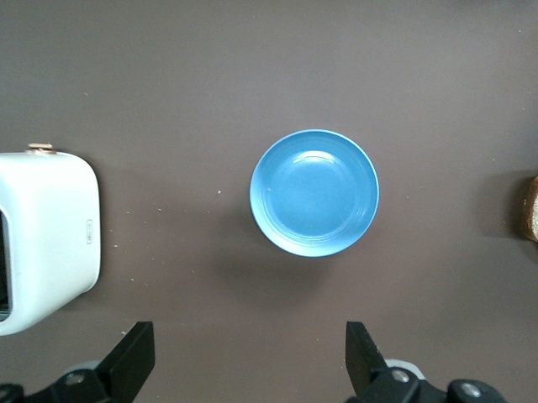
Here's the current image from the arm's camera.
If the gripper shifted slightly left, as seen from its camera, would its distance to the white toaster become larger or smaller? Smaller
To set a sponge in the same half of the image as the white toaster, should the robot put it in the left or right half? Left
